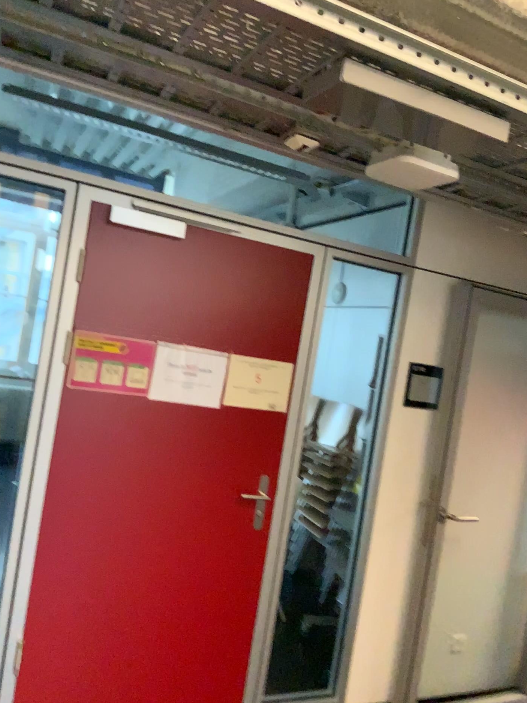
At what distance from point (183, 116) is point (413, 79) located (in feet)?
2.46

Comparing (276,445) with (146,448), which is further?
(276,445)

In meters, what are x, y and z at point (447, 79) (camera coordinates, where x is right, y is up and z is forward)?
(0.41, 0.60, 1.32)

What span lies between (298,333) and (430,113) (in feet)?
4.28

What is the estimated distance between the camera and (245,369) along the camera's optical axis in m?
2.46

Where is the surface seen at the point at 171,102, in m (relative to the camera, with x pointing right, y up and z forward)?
(-0.26, 0.72, 1.72)

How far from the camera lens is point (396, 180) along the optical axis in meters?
1.82

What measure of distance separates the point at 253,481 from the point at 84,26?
1.77m

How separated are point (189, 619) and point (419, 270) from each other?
1.82 meters

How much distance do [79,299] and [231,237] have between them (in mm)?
638

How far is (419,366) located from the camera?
280cm

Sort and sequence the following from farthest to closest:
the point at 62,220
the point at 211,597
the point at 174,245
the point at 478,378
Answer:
the point at 478,378, the point at 211,597, the point at 174,245, the point at 62,220

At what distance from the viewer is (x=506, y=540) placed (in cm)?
311

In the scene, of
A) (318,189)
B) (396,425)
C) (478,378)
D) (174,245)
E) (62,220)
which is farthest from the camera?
(318,189)

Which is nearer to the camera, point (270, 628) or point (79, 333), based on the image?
point (79, 333)

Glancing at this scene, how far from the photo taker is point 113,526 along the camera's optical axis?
2281 millimetres

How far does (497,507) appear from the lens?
307cm

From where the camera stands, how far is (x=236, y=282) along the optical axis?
2427 mm

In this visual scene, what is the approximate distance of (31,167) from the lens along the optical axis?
2116 millimetres

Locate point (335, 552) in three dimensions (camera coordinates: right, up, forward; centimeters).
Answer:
(50, -140, 421)

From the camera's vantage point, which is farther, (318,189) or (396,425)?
(318,189)

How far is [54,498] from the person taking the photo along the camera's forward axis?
7.18 ft

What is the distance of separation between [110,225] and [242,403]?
867mm
